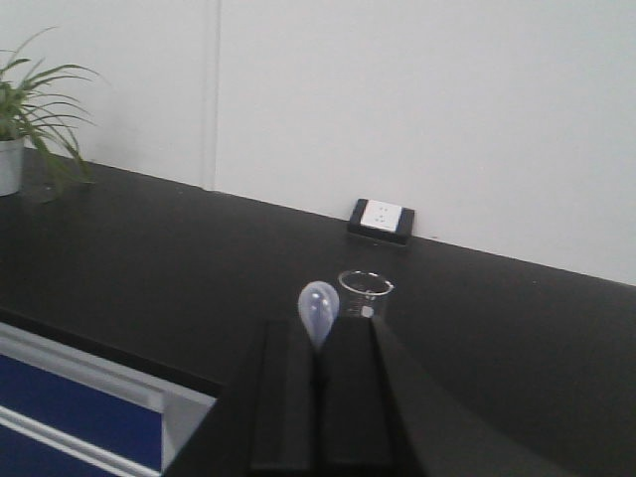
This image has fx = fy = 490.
### Straight-line distance, the point at (112,108) to the point at (534,91)?
A. 1.09 m
B. 0.75 m
A.

### Please tell me the depth of the point at (554,153) as seen from the camera.
A. 1.07 m
B. 0.56 m
A.

### checking depth order, the point at (534,91) or the point at (185,73) nearer the camera?
A. the point at (534,91)
B. the point at (185,73)
A.

### Which one is deeper in the image, the point at (320,95) or the point at (8,32)?
A. the point at (8,32)
B. the point at (320,95)
A.

